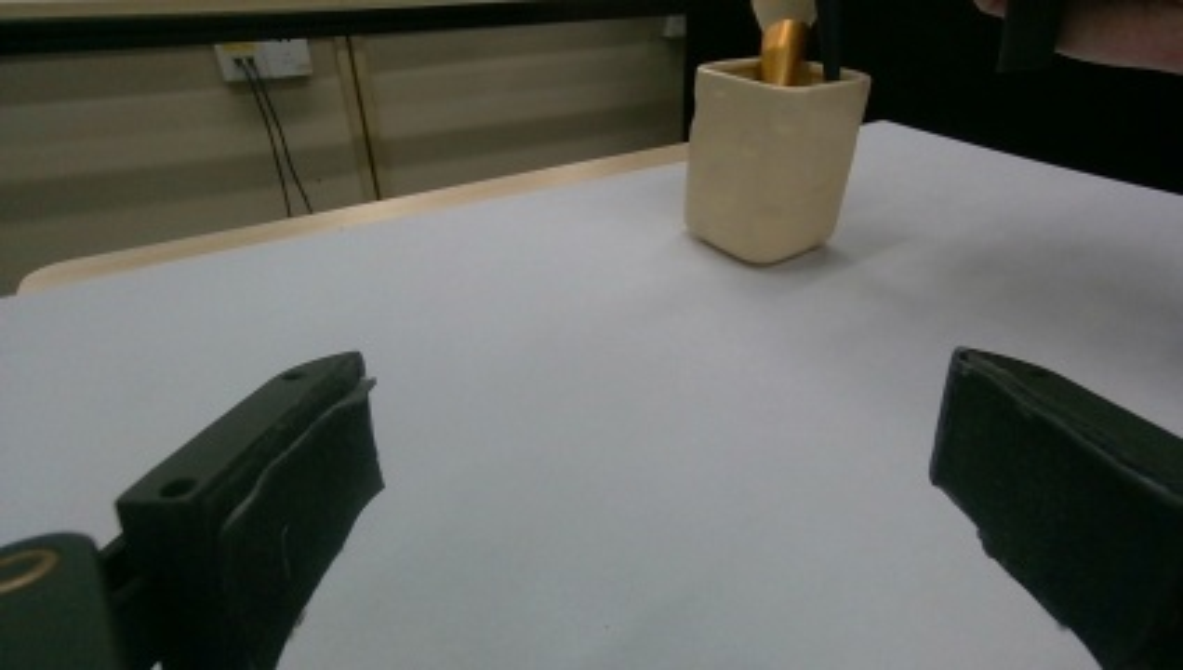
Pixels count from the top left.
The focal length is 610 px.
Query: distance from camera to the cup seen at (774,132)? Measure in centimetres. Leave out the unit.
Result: 33.1
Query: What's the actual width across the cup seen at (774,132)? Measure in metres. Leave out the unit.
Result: 0.095
